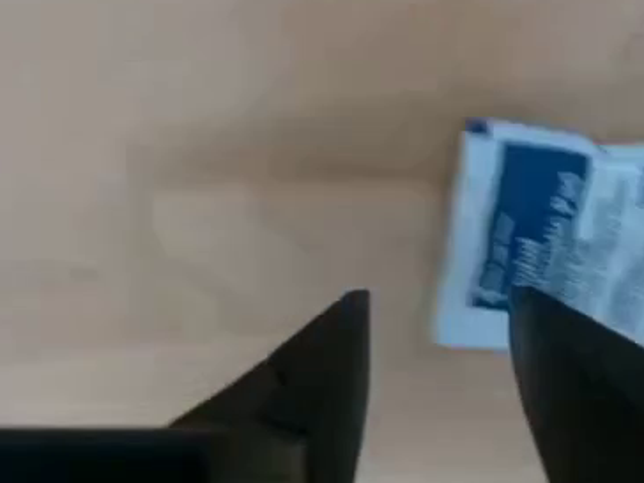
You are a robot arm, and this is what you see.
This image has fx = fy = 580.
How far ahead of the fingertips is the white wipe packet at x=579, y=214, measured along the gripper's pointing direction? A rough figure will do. Roughly 9 millimetres.
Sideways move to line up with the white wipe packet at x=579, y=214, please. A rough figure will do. Right 28 millimetres.
